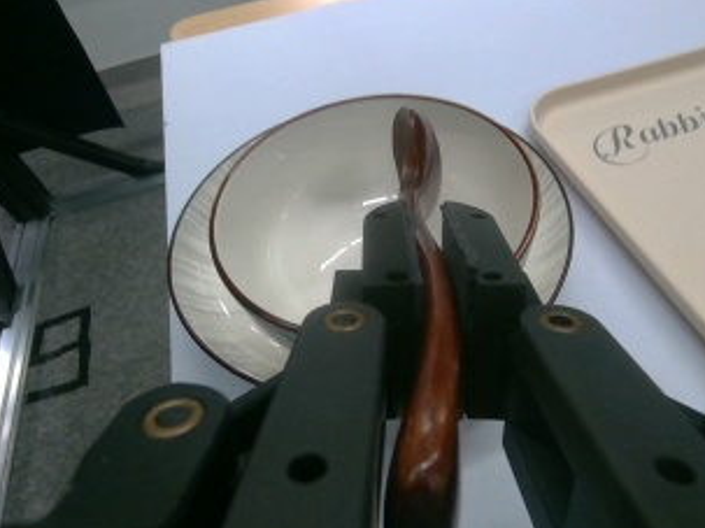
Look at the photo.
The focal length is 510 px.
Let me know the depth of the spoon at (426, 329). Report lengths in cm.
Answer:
8.7 cm
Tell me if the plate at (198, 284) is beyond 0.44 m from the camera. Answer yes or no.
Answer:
no
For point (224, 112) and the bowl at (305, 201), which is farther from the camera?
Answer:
point (224, 112)
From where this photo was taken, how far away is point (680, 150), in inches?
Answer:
10.5 in
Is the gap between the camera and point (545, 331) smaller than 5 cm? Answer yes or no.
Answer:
no
